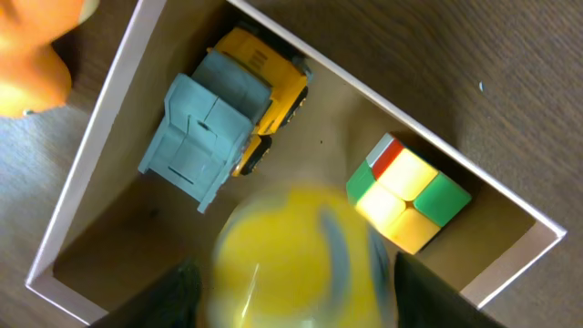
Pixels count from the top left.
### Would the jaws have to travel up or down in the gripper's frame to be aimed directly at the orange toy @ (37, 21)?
It's up.

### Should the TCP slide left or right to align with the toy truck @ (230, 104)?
Left, no doubt.

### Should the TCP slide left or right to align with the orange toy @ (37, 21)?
Left, no doubt.

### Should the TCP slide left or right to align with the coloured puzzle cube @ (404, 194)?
Right, no doubt.

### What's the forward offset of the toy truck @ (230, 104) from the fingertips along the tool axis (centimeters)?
The toy truck @ (230, 104): 7.5 cm.

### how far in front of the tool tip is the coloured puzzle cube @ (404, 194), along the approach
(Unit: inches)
Estimated 3.1 in.

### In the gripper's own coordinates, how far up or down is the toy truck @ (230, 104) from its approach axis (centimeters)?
It's 3.6 cm up.

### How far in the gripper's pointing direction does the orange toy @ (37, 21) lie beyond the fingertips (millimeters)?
About 122 mm along the axis.

